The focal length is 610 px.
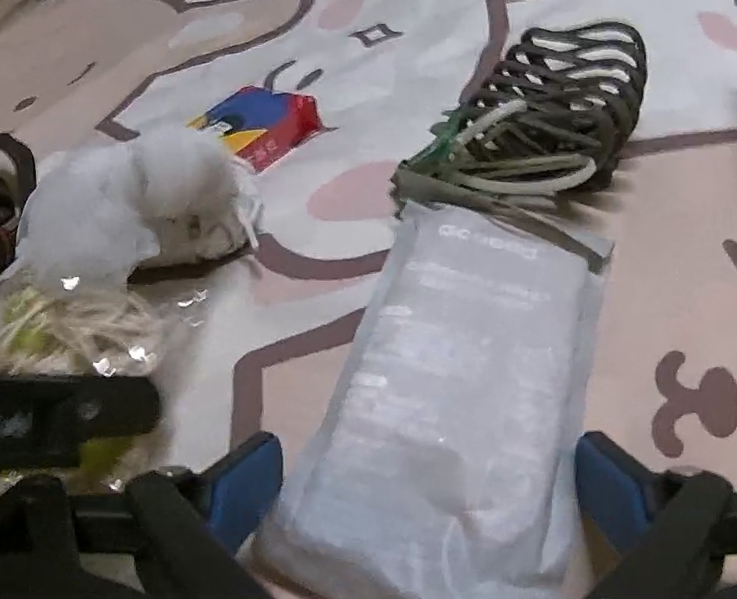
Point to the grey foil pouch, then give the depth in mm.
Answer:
(463, 403), 137 mm

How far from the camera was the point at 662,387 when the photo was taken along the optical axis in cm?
16.0

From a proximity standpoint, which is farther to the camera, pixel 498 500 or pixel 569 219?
pixel 569 219

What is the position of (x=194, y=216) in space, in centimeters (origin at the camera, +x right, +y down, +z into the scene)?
(-6.5, -3.0, 21.7)

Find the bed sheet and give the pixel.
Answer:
(708, 231)

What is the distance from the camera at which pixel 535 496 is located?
12.1 centimetres

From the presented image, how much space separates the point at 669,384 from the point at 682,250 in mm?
57

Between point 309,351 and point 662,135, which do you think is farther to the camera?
point 662,135

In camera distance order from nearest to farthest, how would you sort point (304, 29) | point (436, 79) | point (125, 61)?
point (436, 79)
point (304, 29)
point (125, 61)

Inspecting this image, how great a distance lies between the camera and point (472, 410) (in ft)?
0.45

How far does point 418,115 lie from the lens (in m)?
0.28

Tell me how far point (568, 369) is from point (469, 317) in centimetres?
2.8

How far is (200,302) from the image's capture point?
0.23 m

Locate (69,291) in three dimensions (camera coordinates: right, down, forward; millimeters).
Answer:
(-99, -2, 184)

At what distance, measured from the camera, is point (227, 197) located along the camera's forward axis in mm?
221

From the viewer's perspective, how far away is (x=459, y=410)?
0.14 m

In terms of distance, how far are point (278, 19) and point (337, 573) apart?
1.271 ft

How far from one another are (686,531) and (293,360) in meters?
0.15

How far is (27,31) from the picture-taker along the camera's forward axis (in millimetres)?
481
